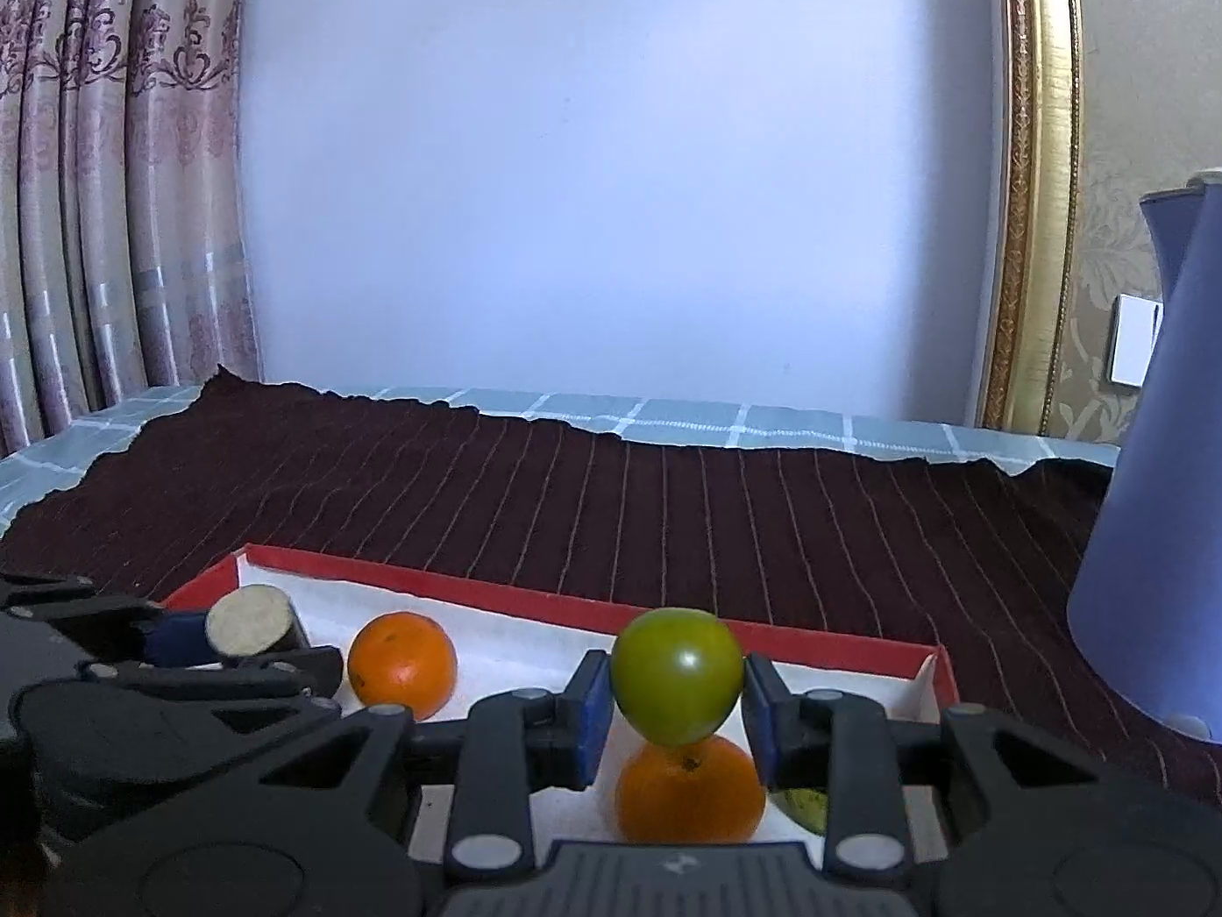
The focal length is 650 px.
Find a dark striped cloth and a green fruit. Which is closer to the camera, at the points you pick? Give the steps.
Dark striped cloth: pixel (966, 556), depth ≈ 33.9 cm
Green fruit: pixel (674, 663), depth ≈ 12.8 cm
Compare the depths: 12.8 < 33.9
Answer: green fruit
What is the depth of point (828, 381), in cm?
76.4
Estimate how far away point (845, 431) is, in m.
0.52
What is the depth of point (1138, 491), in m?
0.23
